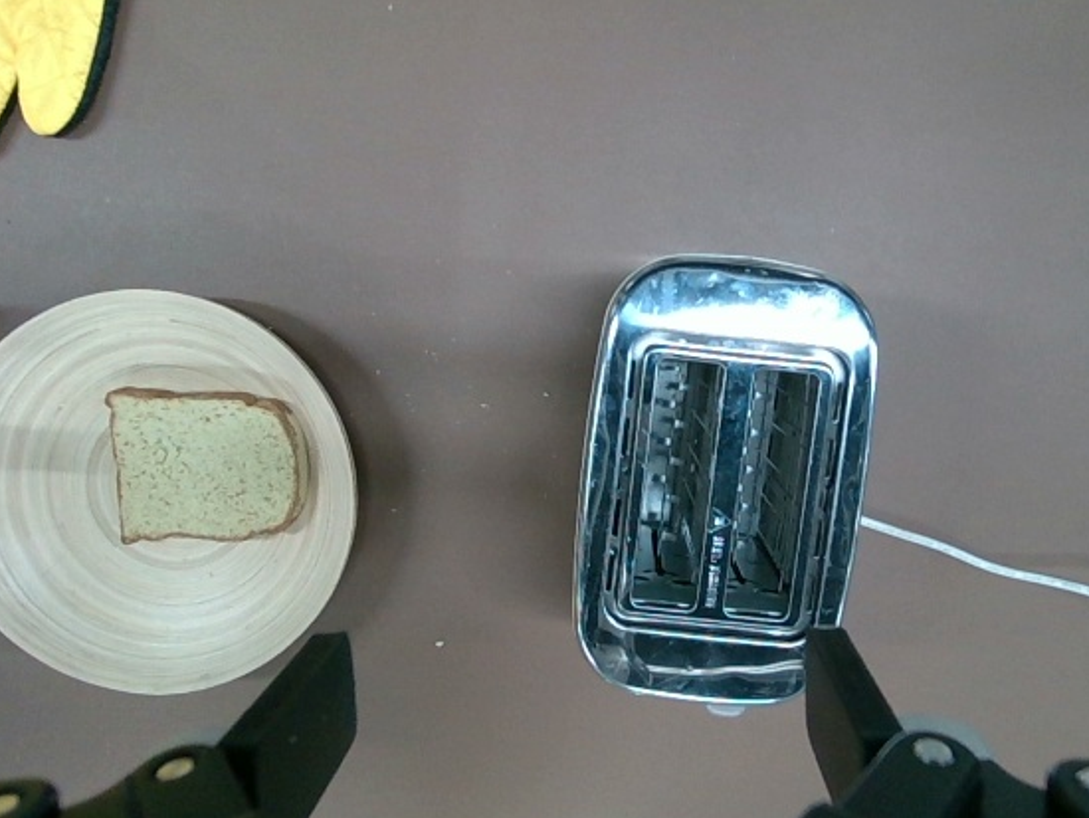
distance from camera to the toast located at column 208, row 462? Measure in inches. About 22.3 inches
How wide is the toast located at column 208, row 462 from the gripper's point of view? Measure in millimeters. About 146 millimeters
